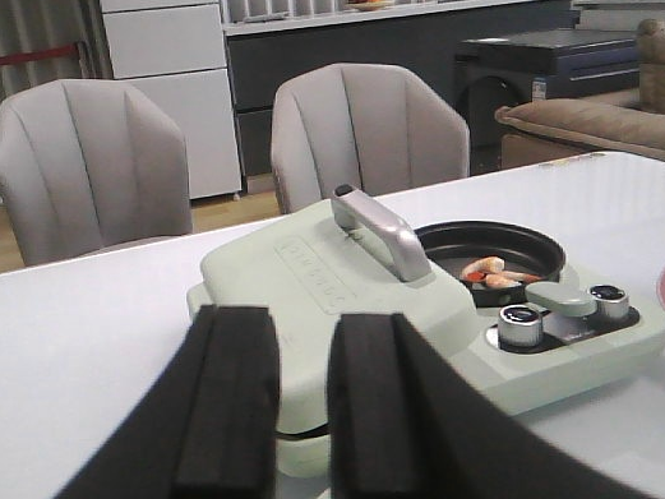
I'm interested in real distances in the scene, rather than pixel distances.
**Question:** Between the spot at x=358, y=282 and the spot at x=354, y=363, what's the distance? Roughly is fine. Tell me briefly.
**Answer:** Close to 0.4 meters.

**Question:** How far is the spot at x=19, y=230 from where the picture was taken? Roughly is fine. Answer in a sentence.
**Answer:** The spot at x=19, y=230 sits about 1.5 meters away.

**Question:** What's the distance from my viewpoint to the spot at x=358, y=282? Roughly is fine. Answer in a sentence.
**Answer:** Its depth is about 0.5 meters.

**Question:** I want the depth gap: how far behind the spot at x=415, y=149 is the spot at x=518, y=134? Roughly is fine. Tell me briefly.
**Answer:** Close to 0.5 meters.

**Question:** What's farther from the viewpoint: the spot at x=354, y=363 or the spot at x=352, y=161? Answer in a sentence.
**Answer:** The spot at x=352, y=161 is farther.

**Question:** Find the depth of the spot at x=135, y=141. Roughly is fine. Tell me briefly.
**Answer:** 1.7 meters.

